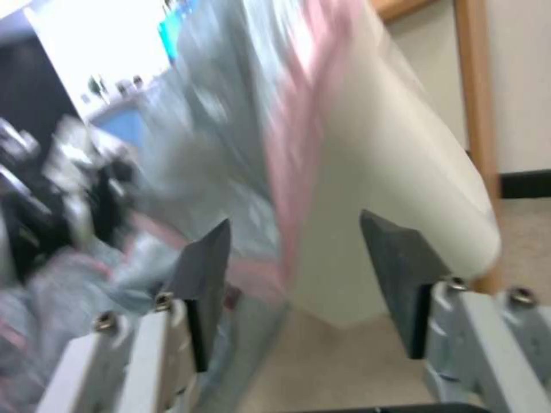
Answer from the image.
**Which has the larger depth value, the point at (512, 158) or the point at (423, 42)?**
The point at (512, 158)

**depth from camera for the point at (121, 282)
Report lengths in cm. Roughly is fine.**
79 centimeters

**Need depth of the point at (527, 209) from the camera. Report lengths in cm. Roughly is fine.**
65 centimeters

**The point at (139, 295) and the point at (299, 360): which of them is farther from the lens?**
The point at (139, 295)

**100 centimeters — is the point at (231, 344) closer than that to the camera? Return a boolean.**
True

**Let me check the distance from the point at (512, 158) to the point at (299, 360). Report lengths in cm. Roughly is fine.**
64 centimeters

